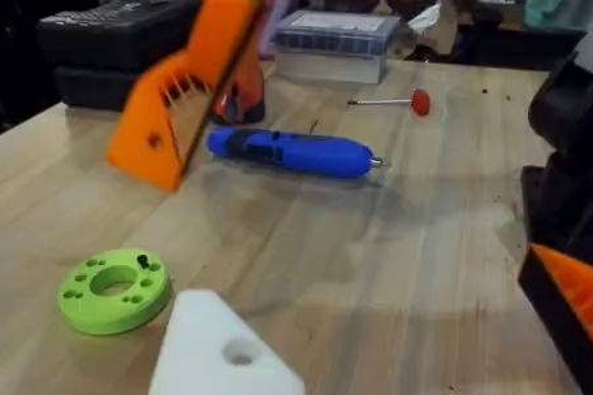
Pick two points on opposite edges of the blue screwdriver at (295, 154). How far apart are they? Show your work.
Physical size ~ 4.2 cm
Opposite edges: (293, 169), (298, 133)
Apparent size = sqrt((298 - 293)**2 + (169 - 133)**2) = 36 px
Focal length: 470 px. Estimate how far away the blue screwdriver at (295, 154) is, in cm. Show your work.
Depth = focal length * physical size / apparent size = 470 * 4.2 / 36 = 54.8 cm
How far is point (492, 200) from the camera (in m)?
0.522
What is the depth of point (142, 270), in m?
0.403
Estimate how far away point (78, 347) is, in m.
0.364
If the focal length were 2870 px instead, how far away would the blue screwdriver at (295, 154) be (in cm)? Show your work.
Depth = focal length * physical size / apparent size = 2870 * 4.2 / 36 = 334.8 cm
